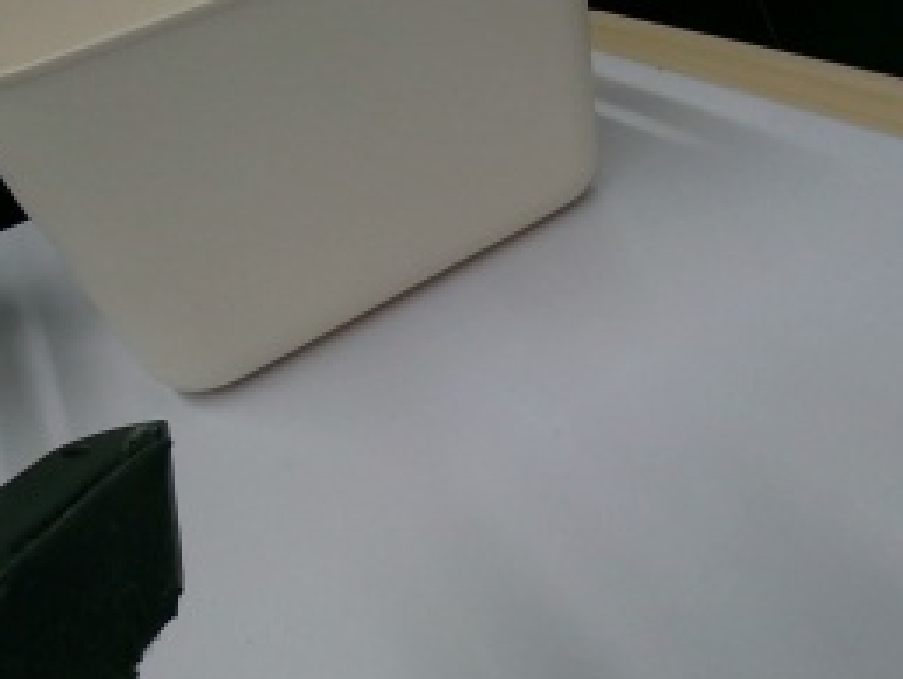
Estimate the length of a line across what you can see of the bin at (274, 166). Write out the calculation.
True size ≈ 24.4 cm
Edge pixels: (8, 182), (589, 182)
Size in pixels = 589 − 8 = 581 px
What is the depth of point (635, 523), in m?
0.241
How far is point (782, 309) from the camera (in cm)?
29.5
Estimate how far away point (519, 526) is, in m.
0.250
